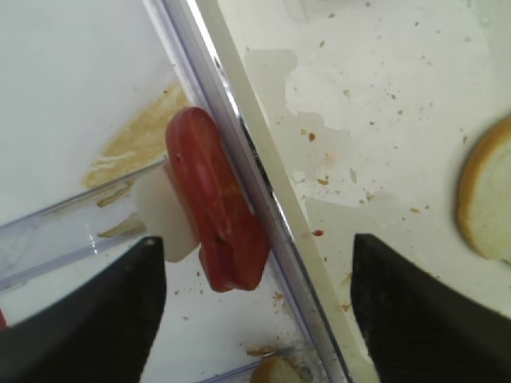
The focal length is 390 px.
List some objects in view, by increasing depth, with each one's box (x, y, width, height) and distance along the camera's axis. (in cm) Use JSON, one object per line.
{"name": "white plastic piece", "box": [133, 167, 66, 95], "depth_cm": 15.8}
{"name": "red sausage", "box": [166, 107, 104, 184], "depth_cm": 16.8}
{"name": "bread bun", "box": [458, 118, 53, 145], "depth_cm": 19.7}
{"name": "clear plastic container", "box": [0, 0, 344, 383], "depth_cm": 20.0}

